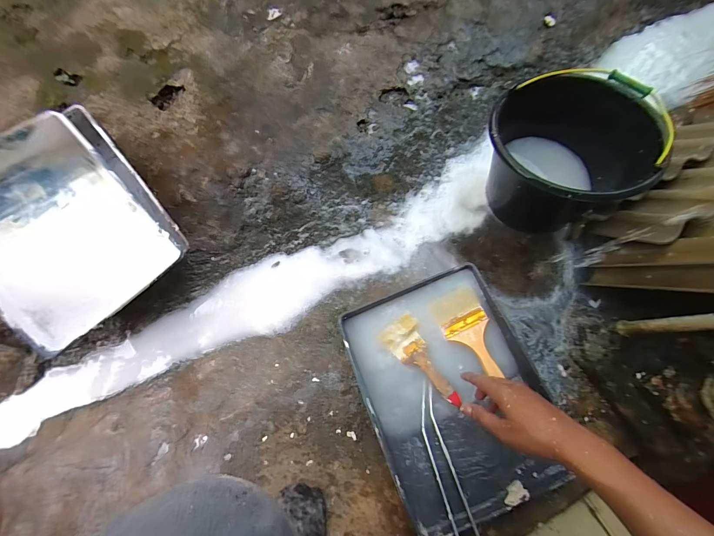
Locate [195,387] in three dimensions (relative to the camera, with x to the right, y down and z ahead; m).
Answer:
(-0.315, 0.233, 0.614)

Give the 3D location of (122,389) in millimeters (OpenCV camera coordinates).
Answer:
(-474, 246, 637)

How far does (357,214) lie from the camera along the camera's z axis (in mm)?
716

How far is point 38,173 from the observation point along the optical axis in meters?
0.645

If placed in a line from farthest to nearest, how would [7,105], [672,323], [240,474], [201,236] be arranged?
1. [7,105]
2. [201,236]
3. [240,474]
4. [672,323]

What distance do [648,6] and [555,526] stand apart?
4.420 feet

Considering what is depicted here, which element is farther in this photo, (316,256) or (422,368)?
(316,256)

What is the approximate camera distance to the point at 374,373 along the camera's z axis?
55.2 cm

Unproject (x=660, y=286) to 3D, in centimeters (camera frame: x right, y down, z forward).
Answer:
(51.1, 3.2, 53.1)

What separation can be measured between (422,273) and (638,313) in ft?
1.298

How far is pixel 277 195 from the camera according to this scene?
69.0 cm

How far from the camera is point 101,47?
31.78 inches

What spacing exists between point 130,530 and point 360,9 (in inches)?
42.40

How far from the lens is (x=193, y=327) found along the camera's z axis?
0.667 metres

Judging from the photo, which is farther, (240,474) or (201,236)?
(201,236)

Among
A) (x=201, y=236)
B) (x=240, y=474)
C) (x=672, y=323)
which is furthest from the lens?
(x=201, y=236)

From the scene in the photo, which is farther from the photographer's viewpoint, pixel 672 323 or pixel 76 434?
pixel 76 434

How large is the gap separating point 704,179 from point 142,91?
3.996 ft

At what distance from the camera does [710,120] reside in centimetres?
73.9

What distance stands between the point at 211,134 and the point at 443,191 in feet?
1.799

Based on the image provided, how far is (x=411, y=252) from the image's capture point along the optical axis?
0.702 metres

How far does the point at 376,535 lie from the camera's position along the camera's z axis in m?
0.506

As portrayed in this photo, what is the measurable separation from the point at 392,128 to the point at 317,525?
0.789 metres
